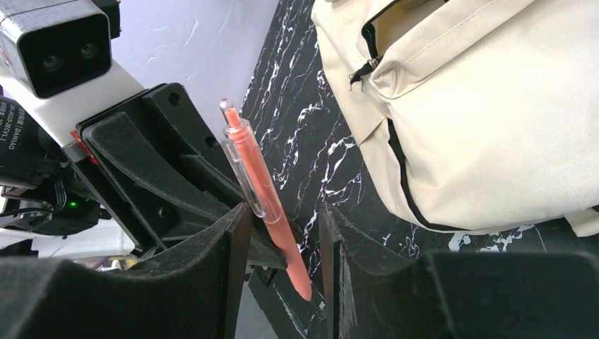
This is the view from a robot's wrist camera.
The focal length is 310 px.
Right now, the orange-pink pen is 40 mm from the gripper tips.
